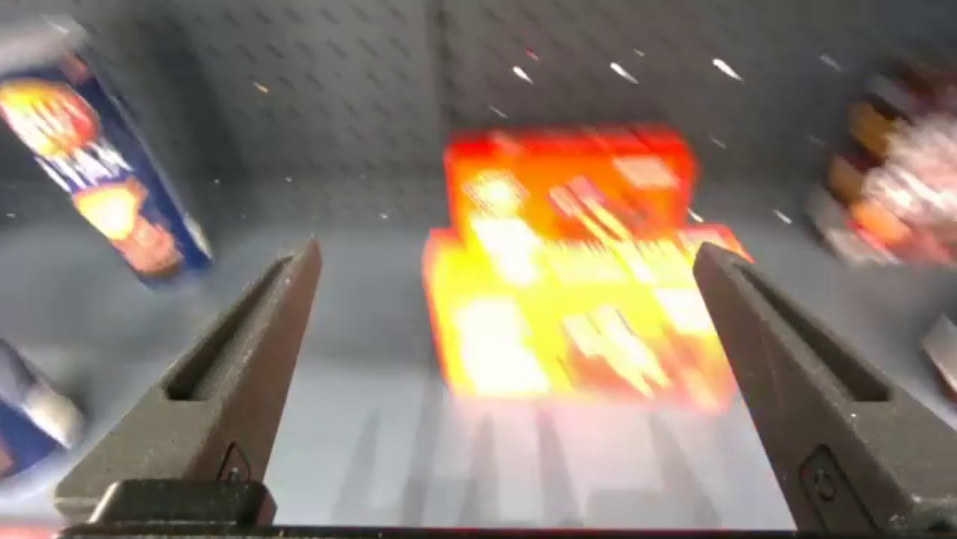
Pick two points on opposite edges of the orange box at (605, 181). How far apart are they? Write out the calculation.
Real span: about 16.5 cm
Opposite edges: (448, 189), (693, 178)
Span in the image = sqrt((693 - 448)^2 + (189 - 178)^2) = 245 px
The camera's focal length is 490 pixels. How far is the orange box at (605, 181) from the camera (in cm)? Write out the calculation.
Depth = focal length * real span / span in the image = 490 * 16.5 / 245 = 33.0 cm
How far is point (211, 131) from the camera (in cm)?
38.6
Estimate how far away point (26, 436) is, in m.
0.29
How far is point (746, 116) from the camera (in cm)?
32.5
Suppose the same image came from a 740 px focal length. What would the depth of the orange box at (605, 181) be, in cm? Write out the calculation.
Depth = focal length * real span / span in the image = 740 * 16.5 / 245 = 49.8 cm
